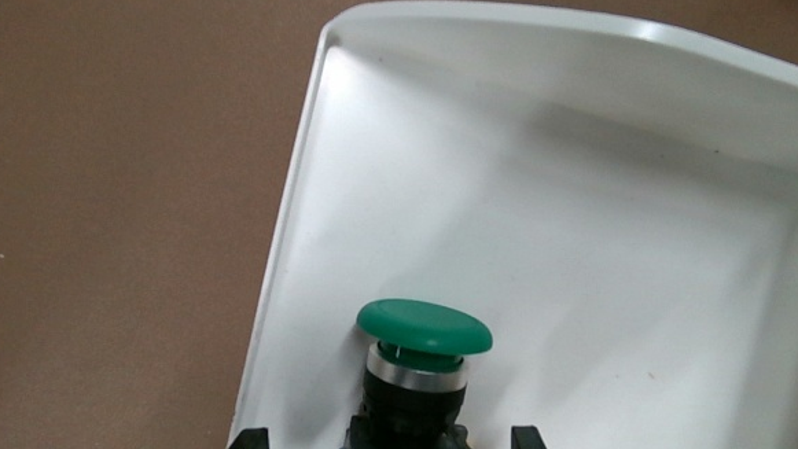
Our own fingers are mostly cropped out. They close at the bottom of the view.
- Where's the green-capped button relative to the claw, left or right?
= right
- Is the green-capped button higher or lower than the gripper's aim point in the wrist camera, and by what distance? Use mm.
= 38 up
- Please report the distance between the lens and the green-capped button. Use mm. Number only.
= 150
